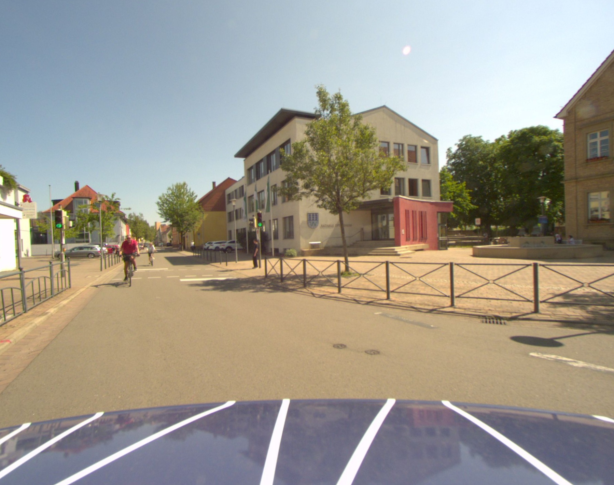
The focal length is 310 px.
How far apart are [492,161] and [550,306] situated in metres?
40.6

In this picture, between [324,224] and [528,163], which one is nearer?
[324,224]

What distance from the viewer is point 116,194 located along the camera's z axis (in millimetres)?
30821

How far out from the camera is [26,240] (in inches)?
1538

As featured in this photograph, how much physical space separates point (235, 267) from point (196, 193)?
3940 centimetres

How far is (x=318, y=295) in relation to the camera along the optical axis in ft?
31.6

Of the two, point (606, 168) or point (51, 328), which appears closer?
point (51, 328)

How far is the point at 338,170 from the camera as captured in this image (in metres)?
11.6

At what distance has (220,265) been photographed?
846 inches

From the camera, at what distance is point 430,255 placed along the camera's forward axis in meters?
21.7

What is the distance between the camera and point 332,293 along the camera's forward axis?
9901 millimetres

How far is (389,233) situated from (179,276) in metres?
18.5

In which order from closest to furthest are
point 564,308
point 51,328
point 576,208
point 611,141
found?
point 51,328 → point 564,308 → point 611,141 → point 576,208

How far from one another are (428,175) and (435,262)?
54.4 ft

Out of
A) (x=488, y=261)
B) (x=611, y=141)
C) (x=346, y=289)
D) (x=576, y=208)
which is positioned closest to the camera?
(x=346, y=289)

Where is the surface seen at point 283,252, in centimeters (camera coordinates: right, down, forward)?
(-233, 95, 2847)

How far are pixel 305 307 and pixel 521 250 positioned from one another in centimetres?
1532

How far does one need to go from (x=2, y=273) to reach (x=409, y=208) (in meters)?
27.3

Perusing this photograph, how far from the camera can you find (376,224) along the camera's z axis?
94.2 ft

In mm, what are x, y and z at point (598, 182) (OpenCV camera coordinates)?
(19445, -3986, 22322)

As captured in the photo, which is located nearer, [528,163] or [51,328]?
[51,328]

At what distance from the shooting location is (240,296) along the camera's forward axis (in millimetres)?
9665

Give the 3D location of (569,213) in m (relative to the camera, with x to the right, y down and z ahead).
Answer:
(18.69, -2.11, 23.72)
